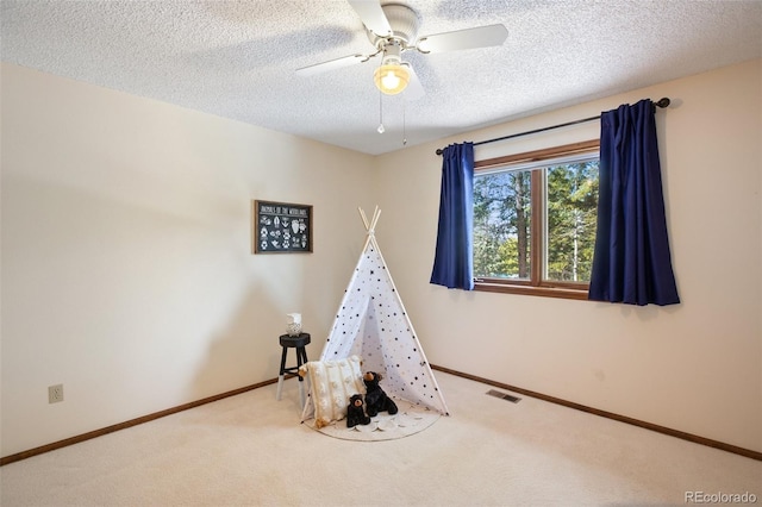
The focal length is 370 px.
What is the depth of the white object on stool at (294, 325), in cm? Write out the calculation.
Opposite edges: (294, 312), (294, 336)
Actual size across the line of sight ≈ 19.9 cm
Size in the image = 336 − 312 = 24 px
Depth = focal length × actual size ÷ size in the image = 370 × 19.9 ÷ 24 = 306.8 cm
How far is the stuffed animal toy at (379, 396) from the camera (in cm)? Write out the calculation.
Opposite edges: (372, 371), (372, 417)
Actual size across the line of sight ≈ 34.7 cm
Size in the image = 417 − 371 = 46 px
Depth = focal length × actual size ÷ size in the image = 370 × 34.7 ÷ 46 = 279.1 cm
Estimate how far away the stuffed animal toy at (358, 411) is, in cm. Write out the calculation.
Opposite edges: (355, 394), (355, 427)
Actual size across the line of sight ≈ 23.5 cm
Size in the image = 427 − 394 = 33 px
Depth = focal length × actual size ÷ size in the image = 370 × 23.5 ÷ 33 = 263.5 cm
